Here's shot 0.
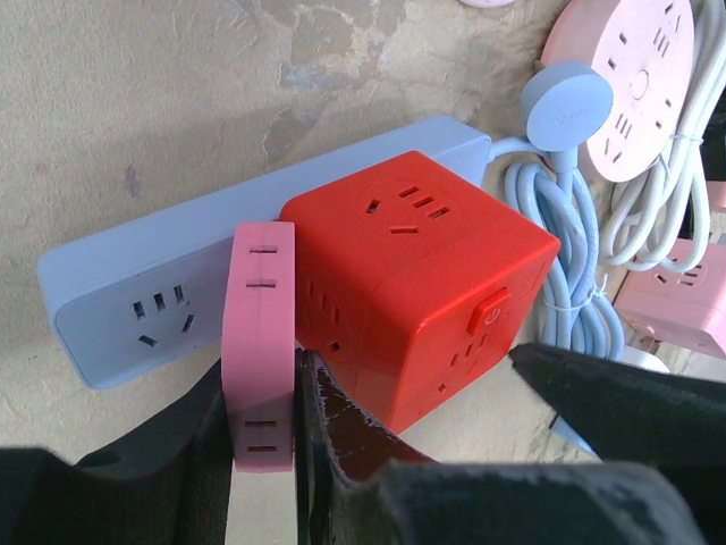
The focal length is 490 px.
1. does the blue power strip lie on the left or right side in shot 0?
left
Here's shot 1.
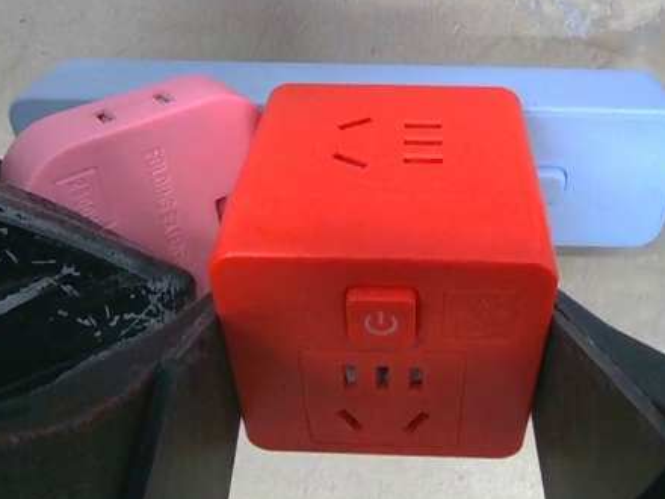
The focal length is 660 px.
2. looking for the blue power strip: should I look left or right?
right
